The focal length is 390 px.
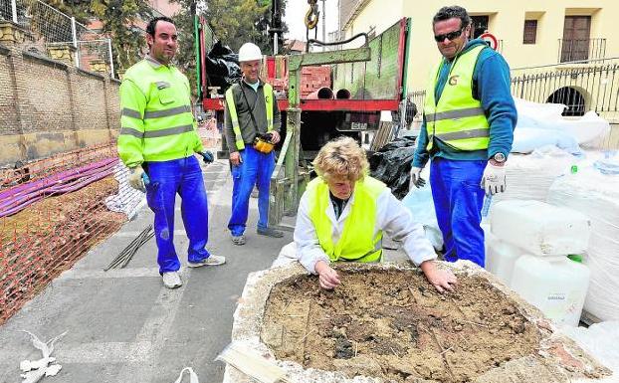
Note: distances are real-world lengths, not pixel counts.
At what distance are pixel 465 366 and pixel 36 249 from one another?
3920 mm

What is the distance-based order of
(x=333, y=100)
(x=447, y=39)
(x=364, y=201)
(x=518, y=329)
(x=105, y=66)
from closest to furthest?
(x=518, y=329)
(x=364, y=201)
(x=447, y=39)
(x=333, y=100)
(x=105, y=66)

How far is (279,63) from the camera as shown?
5750mm

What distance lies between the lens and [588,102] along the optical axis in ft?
47.5

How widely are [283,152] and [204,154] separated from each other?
0.93 metres

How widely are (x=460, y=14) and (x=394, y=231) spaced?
1.41m

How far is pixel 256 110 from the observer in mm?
4004

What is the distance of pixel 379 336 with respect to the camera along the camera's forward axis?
1590 mm

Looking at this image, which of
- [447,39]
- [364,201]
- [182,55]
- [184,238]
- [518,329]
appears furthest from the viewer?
[182,55]

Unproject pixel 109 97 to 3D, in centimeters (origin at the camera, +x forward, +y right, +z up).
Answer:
(1609, -819, 384)

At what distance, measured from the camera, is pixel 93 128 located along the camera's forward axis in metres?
14.7

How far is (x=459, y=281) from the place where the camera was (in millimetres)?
1864

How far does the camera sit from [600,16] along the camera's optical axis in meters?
15.8

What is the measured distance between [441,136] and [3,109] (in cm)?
1117

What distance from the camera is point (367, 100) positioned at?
17.2 ft

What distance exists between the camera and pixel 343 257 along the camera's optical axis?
7.07 feet

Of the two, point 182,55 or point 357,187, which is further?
point 182,55

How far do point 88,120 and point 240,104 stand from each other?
1284cm

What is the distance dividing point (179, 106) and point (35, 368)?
185 centimetres

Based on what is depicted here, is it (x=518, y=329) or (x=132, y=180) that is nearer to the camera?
(x=518, y=329)

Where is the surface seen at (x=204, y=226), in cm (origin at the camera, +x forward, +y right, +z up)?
(334, -89, -30)

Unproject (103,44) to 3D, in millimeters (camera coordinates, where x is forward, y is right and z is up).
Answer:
(16672, -8779, 6262)

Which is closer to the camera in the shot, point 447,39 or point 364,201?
point 364,201
